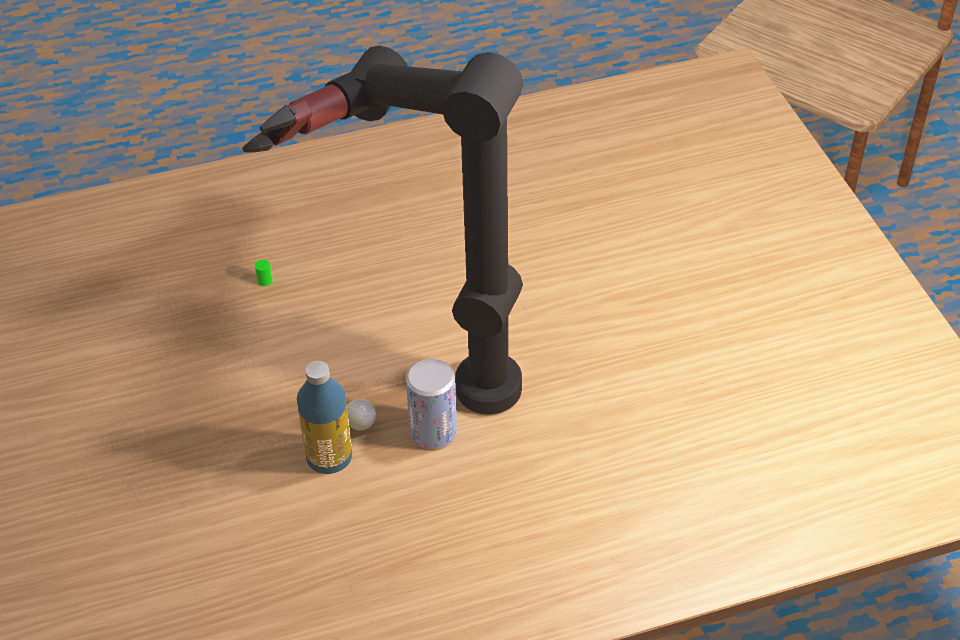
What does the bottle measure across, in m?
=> Approximately 0.06 m
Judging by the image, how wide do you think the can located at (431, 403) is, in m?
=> Approximately 0.06 m
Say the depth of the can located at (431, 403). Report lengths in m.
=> Approximately 1.99 m
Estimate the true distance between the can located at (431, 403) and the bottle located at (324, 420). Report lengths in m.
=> Approximately 0.14 m
